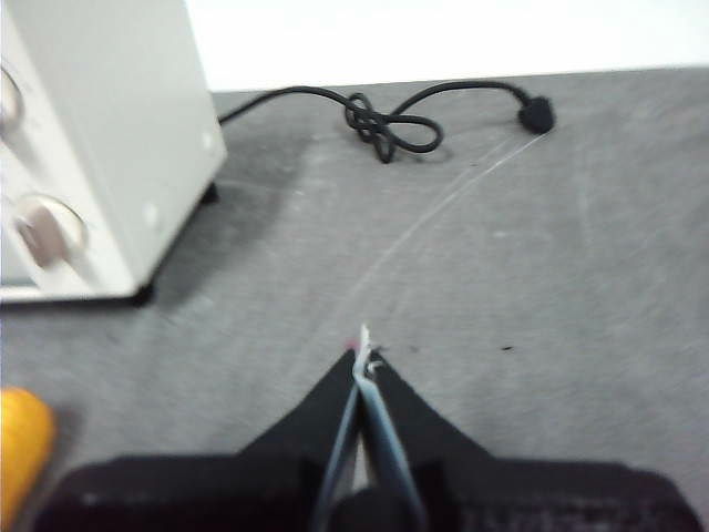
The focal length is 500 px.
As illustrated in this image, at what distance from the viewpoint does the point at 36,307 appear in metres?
0.354

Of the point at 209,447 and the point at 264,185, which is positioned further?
the point at 264,185

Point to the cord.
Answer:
(388,128)

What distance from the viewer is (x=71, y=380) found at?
0.968 feet

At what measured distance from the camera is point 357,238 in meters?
0.393

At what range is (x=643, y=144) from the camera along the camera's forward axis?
482 millimetres

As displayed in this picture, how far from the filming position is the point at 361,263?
14.40 inches

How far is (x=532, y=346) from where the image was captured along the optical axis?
0.933 ft

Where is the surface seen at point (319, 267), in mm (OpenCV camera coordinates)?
(-32, 2, 365)

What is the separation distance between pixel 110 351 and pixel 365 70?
1.798ft

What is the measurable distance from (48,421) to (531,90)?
24.15 inches

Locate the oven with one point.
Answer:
[101,132]

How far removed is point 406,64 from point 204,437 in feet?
1.967

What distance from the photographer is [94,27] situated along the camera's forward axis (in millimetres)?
272

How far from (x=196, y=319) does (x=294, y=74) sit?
511mm

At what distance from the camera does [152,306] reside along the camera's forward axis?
344 mm

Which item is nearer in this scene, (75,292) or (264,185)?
(75,292)

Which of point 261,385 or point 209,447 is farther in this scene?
point 261,385

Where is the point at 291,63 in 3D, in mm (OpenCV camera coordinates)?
(-103, -290, 723)
